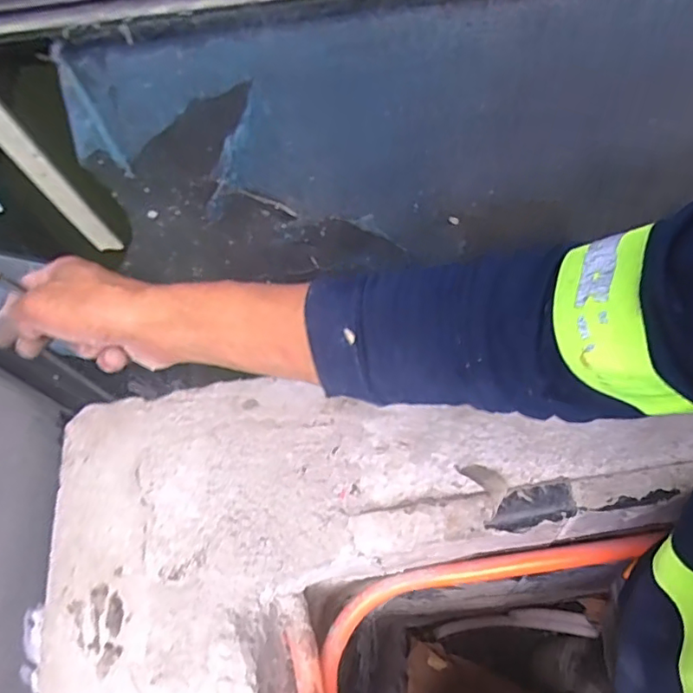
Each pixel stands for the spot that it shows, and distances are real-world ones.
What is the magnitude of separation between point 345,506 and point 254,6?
0.37m

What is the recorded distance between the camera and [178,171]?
60.4 cm

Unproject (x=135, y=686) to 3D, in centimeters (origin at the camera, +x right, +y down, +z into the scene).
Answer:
(-13.8, 22.9, 37.2)

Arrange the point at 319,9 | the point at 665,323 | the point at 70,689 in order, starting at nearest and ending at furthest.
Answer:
the point at 665,323
the point at 70,689
the point at 319,9

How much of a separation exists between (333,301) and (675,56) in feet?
1.31

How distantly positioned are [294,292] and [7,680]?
32.8cm

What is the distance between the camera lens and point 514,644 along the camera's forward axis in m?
1.25

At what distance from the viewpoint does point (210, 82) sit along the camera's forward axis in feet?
1.73

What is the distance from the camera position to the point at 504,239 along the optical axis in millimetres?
687

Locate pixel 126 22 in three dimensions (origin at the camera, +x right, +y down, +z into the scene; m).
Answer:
(-0.150, -0.227, 0.482)

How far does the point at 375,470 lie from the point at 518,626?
3.712 feet

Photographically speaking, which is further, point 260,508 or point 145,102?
point 145,102

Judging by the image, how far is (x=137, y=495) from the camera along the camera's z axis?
1.447 ft

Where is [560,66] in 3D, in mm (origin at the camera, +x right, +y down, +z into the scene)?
(197, -246, 518)

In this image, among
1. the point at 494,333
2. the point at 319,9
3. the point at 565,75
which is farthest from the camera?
the point at 565,75

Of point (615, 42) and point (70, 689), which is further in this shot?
point (615, 42)

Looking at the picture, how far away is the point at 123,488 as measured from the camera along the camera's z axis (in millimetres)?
447

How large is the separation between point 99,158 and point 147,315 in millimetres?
241

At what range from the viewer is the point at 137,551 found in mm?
420

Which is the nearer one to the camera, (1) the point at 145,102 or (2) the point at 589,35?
(2) the point at 589,35

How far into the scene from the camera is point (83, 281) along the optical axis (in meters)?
0.44

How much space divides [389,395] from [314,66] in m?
0.29

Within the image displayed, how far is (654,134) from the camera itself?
56.3 cm
